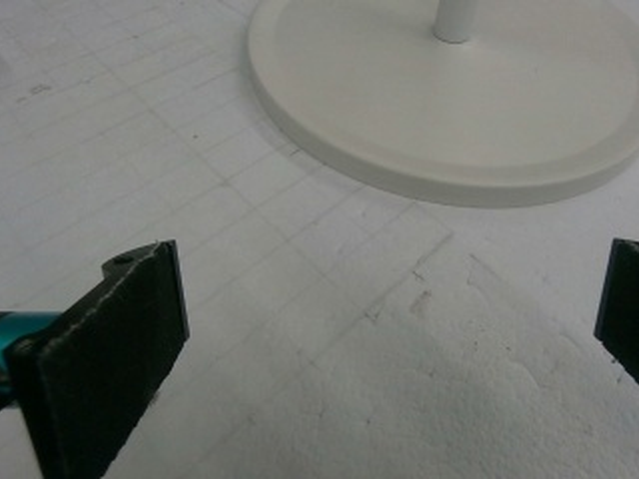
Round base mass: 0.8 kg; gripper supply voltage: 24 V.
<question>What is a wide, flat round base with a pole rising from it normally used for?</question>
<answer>Keeping something upright and steady</answer>
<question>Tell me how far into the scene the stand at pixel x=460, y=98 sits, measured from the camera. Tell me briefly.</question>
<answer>I'd estimate 188 mm.</answer>
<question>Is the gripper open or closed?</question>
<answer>The gripper is open.</answer>
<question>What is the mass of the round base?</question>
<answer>The mass of the round base is 0.8 kg.</answer>
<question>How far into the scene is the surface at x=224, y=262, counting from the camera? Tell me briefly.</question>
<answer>That's 152 mm.</answer>
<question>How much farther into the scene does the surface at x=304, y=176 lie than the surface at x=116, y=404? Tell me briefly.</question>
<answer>By about 105 mm.</answer>
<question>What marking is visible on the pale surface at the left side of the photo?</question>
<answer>Faint grid lines</answer>
